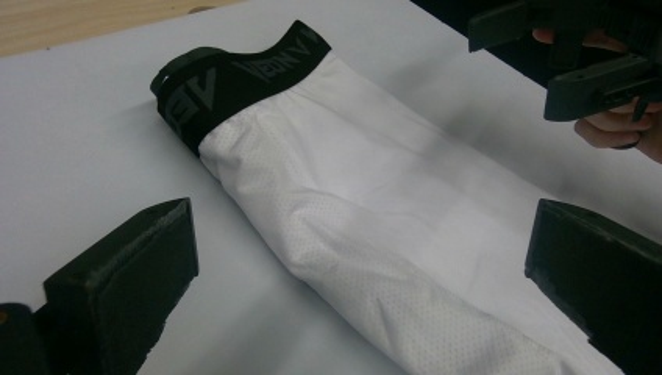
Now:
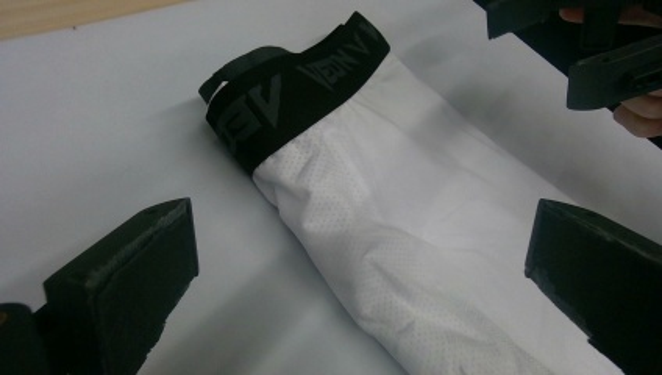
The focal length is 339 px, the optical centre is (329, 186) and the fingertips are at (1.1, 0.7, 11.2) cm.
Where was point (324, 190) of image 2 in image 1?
[254, 158]
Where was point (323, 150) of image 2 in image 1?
[255, 127]
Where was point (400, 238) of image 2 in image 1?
[331, 200]
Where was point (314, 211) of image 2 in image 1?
[246, 176]
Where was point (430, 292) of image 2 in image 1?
[356, 243]
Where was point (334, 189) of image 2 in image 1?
[265, 158]
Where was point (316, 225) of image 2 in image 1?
[248, 188]
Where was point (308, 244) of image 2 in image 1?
[243, 205]
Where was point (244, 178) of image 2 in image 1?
[194, 160]
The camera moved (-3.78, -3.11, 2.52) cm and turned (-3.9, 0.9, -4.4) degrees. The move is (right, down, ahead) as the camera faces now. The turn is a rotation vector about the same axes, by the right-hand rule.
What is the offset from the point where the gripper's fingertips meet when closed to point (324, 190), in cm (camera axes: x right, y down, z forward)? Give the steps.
Match in image 1: (254, 158)
Lens distortion: small
Corrected for the turn = (254, 158) rotated by (3.9, -0.9, 4.4) degrees = (251, 129)
Parallax in x = 251 - 324 = -73 px
Pixels from centre = 251 - 329 = -78 px
Depth = (focal length × move right - pixels from centre × move ahead) / parallax = (339 × (-3.78) - (-78) × 2.52) / (-73) = (-1281.42 - (-196.56)) / (-73) = -1084.86 / (-73) = 14.9 cm
Right of the camera = (x - centre x) × depth / focal length = (324 - 329) × 14.9 / 339 = -0.2 cm
Down from the camera = (y - centre y) × depth / focal length = (190 - 186) × 14.9 / 339 = 0.2 cm
Offset = (right, down, depth) - fingertips = (-0.2, 0.2, 14.9) - (1.1, 0.7, 11.2) = (-1.3, -0.5, 3.7) cm
Between the fingers? no
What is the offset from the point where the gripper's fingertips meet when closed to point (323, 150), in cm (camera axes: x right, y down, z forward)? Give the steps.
Match in image 1: (255, 127)
Lens distortion: small
Corrected for the turn = (255, 127) rotated by (3.9, -0.9, 4.4) degrees = (254, 97)
Parallax in x = 254 - 323 = -69 px
Pixels from centre = 254 - 329 = -75 px
Depth = (focal length × move right - pixels from centre × move ahead) / parallax = (339 × (-3.78) - (-75) × 2.52) / (-69) = (-1281.42 - (-189)) / (-69) = -1092.42 / (-69) = 15.8 cm
Right of the camera = (x - centre x) × depth / focal length = (323 - 329) × 15.8 / 339 = -0.3 cm
Down from the camera = (y - centre y) × depth / focal length = (150 - 186) × 15.8 / 339 = -1.7 cm
Offset = (right, down, depth) - fingertips = (-0.3, -1.7, 15.8) - (1.1, 0.7, 11.2) = (-1.4, -2.4, 4.6) cm
Between the fingers? no
